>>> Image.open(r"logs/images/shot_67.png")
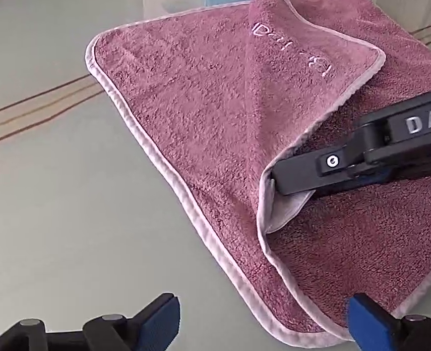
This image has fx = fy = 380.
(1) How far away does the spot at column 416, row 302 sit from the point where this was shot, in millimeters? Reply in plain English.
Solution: 205 mm, roughly.
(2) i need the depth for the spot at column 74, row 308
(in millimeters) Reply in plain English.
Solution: Estimated at 198 mm.
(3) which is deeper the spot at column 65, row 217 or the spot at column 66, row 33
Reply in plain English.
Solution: The spot at column 66, row 33 is more distant.
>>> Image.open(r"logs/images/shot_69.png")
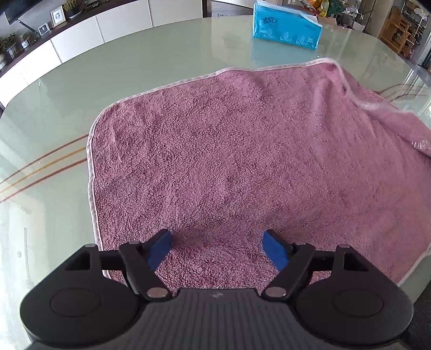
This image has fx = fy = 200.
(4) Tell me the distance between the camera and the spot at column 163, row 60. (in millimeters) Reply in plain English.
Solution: Somewhere near 294 mm.
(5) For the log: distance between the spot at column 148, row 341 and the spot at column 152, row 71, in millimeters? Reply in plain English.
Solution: I get 343 mm.
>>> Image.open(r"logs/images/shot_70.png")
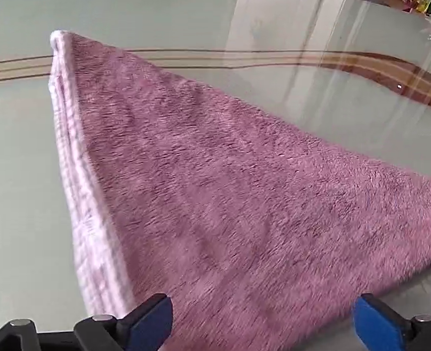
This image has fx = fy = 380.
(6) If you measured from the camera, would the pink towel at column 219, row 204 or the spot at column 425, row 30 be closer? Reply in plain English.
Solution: The nearer one is the pink towel at column 219, row 204.
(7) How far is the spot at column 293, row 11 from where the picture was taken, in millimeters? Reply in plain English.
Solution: Close to 551 mm.
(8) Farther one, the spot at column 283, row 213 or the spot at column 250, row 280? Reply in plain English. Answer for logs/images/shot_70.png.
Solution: My answer is the spot at column 283, row 213.
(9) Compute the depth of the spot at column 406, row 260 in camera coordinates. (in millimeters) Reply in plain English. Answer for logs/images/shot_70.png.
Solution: The camera is 212 mm from the spot at column 406, row 260.
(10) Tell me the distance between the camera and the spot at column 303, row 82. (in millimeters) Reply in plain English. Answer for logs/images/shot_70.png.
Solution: The spot at column 303, row 82 sits about 384 mm away.
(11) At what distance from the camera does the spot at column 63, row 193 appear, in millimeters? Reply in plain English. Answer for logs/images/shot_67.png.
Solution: Looks like 253 mm.
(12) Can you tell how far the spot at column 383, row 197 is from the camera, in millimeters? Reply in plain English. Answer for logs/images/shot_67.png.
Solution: I'd say 256 mm.
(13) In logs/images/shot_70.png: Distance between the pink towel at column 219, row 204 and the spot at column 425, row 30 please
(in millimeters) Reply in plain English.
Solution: Roughly 721 mm in a straight line.
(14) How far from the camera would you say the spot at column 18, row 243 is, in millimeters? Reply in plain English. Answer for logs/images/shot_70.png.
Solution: Its depth is about 203 mm.
